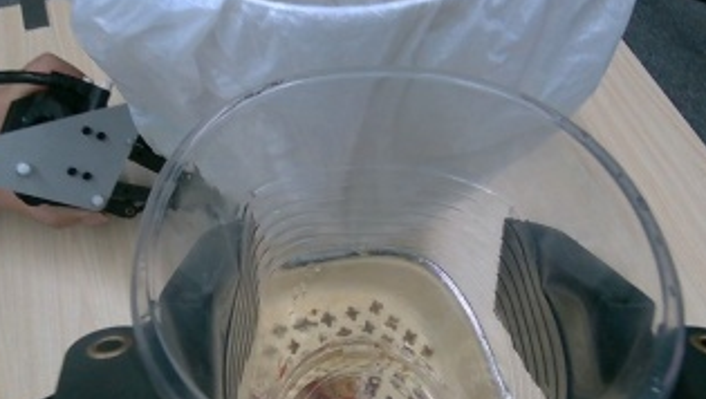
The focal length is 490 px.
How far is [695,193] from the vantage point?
434 millimetres

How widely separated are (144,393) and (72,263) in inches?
14.09

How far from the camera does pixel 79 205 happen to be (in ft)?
0.825

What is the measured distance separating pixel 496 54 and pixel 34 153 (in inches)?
8.80

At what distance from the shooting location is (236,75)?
0.535 ft

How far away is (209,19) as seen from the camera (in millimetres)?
152

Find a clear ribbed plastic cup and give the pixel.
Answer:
[411, 279]

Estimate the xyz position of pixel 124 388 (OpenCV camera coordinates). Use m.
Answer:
(-0.030, 0.025, 0.061)

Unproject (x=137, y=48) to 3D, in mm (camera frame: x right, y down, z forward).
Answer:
(-74, -52, 167)

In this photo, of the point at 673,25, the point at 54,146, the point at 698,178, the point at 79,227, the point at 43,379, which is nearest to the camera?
the point at 54,146

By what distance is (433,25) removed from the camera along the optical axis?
6.15 inches

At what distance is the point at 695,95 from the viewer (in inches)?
57.55

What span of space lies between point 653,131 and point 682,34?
142.7 cm

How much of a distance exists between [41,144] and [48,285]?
16.1 centimetres

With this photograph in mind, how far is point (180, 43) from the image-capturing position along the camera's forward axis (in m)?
0.160

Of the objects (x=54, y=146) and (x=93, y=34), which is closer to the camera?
(x=93, y=34)

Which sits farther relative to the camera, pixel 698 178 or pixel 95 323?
pixel 698 178

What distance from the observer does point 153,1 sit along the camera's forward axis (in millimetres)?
157
